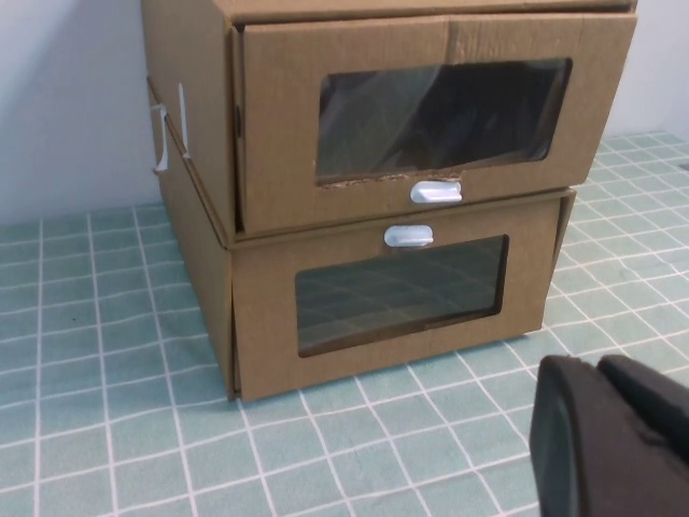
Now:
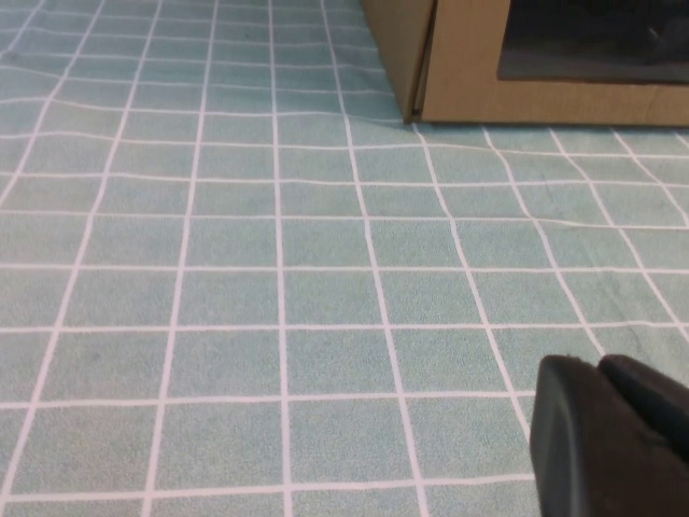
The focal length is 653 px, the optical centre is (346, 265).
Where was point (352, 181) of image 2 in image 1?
[186, 492]
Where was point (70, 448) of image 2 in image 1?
out of view
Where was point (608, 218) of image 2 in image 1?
[407, 476]
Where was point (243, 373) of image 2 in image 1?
out of view
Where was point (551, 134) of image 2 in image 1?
[356, 382]
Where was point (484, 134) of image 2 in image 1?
[301, 397]
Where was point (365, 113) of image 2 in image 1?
[193, 397]
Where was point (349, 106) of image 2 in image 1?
[177, 391]
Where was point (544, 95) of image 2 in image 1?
[342, 357]
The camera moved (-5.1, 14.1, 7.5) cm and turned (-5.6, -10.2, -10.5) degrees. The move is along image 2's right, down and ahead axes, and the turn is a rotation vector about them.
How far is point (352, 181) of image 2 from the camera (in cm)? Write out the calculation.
In image 1: (186, 492)
Lens distortion: small
Without the rotation = (186, 492) rotated by (5.6, 10.2, 10.5) degrees = (277, 397)
Parallax in y = 397 − 181 = 216 px
Pixels from centre = 397 − 265 = 132 px
Depth = (focal length × move down − pixels from centre × move ahead) ÷ parallax = (653 × 14.1 − 132 × 7.5) ÷ 216 = (9207.3 − 990) ÷ 216 = 8217.3 ÷ 216 = 38.0 cm
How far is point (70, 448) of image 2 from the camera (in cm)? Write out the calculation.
In image 1: out of view, so can't triangulate
Depth ≈ 23.8 cm
